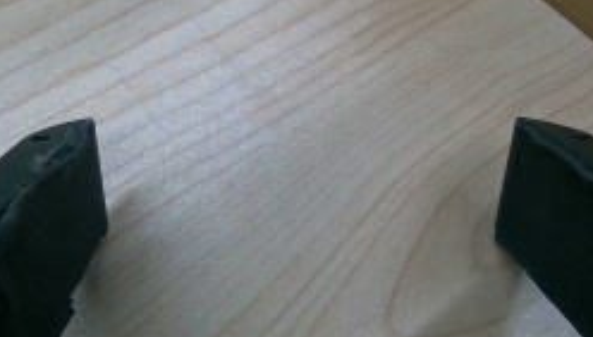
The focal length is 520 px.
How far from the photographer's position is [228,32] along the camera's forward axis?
0.120 meters

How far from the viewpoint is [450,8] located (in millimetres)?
126

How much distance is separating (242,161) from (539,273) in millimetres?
58

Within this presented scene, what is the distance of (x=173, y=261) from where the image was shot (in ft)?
0.322

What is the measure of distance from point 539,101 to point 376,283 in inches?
2.20

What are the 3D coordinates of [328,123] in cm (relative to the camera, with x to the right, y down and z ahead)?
(0.7, -1.0, 11.2)

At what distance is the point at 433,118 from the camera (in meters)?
0.114

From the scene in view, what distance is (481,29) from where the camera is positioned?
4.88 inches

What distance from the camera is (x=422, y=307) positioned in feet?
0.320

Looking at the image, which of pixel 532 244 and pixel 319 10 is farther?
pixel 319 10

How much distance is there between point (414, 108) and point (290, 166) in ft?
0.100

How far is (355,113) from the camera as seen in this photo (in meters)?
0.113

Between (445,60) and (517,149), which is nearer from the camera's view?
(517,149)

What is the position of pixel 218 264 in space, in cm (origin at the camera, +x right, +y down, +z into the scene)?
(-1.5, 1.8, 9.8)

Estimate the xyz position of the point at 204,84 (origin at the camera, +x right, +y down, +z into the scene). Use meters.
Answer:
(-0.020, -0.019, 0.114)

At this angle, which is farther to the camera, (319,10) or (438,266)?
(319,10)

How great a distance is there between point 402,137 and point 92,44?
73 mm

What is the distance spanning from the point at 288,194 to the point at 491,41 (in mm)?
61

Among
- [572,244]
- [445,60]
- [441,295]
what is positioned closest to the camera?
[572,244]

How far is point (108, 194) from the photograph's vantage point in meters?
0.103

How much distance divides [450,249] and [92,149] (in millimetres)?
69

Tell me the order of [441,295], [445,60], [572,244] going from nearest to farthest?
[572,244] → [441,295] → [445,60]

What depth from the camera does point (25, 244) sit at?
0.214ft
